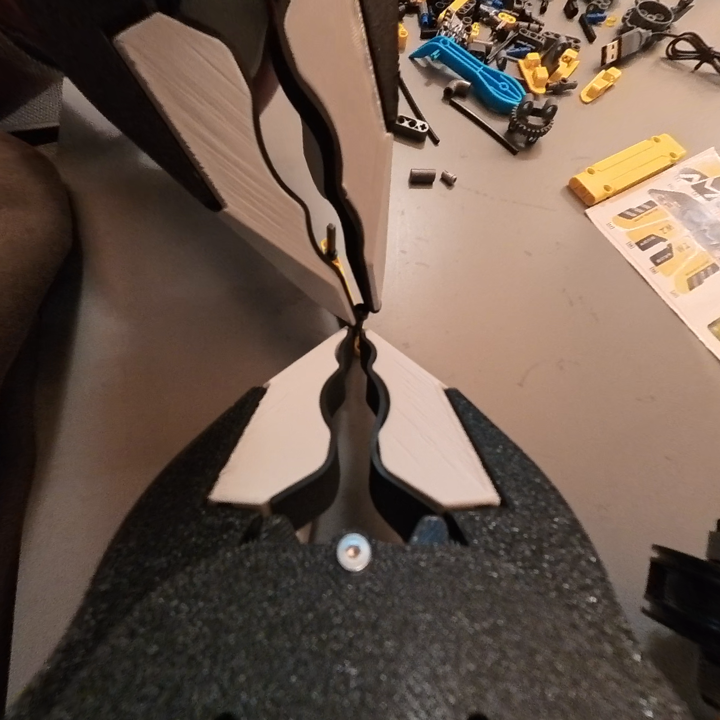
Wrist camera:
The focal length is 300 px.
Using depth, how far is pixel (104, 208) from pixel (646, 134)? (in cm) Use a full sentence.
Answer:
Measured point to point, pixel (104, 208) and pixel (646, 134) are 38.0 centimetres apart.
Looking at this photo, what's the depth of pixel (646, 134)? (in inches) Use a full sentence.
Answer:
Seen from the camera, pixel (646, 134) lies at a depth of 8.9 inches.
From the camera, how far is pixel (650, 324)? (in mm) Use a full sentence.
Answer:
From where the picture was taken, pixel (650, 324) is about 180 millimetres away.
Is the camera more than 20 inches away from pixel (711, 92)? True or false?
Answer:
false
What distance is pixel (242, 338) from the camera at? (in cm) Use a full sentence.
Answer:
Pixel (242, 338) appears at a camera distance of 16.3 centimetres.
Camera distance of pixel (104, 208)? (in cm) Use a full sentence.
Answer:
The distance between the lens and pixel (104, 208) is 18.2 centimetres.
